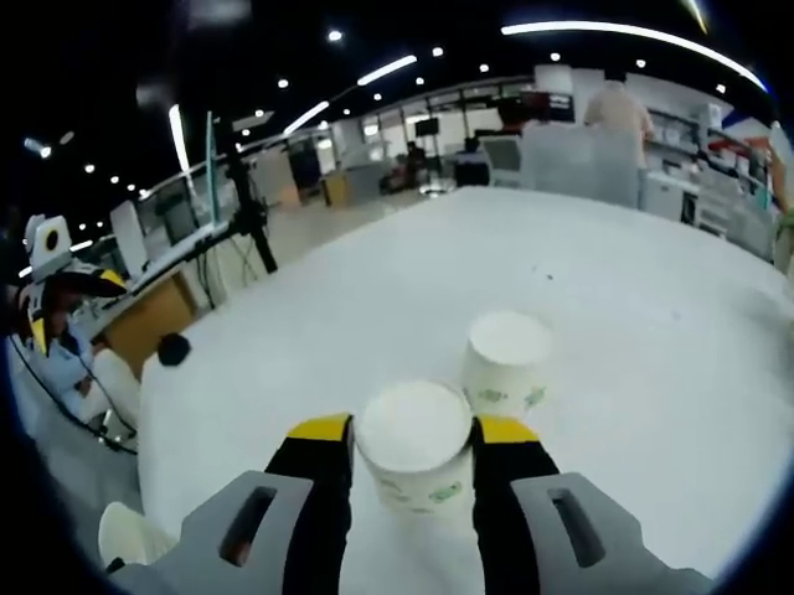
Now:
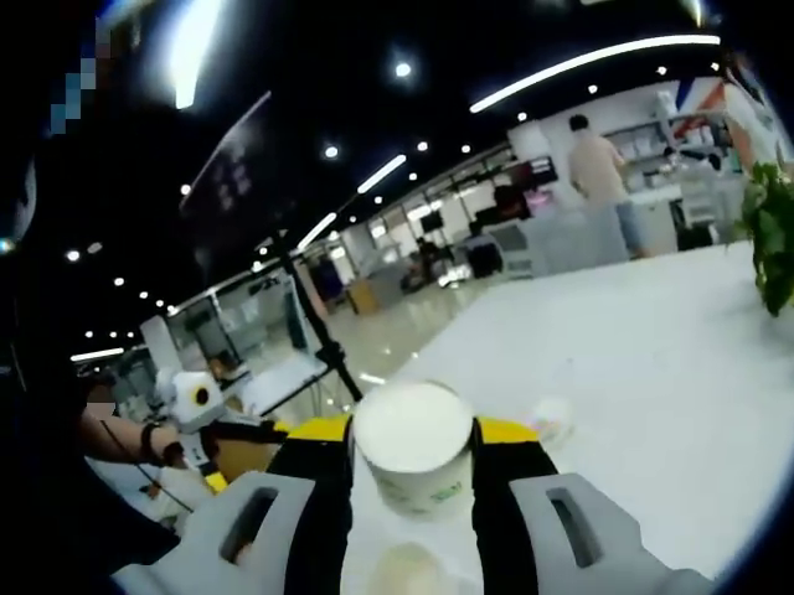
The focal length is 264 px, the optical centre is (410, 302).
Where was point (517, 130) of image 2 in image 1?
[546, 68]
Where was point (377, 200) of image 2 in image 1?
[376, 96]
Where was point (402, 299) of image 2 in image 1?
[378, 198]
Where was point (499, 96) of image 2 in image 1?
[536, 27]
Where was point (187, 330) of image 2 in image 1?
[157, 214]
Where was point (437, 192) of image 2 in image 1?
[441, 104]
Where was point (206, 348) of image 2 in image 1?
[173, 232]
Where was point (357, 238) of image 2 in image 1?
[347, 133]
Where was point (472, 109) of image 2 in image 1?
[503, 30]
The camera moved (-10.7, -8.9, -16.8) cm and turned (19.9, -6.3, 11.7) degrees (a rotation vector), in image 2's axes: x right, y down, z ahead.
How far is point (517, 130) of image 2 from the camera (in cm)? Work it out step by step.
Match in image 1: (546, 68)
Lens distortion: too large to triangulate
Depth by eye ≈ 399.4 cm
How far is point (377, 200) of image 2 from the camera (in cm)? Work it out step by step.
Match in image 1: (376, 96)
Lens distortion: too large to triangulate
Depth by eye ≈ 520.6 cm
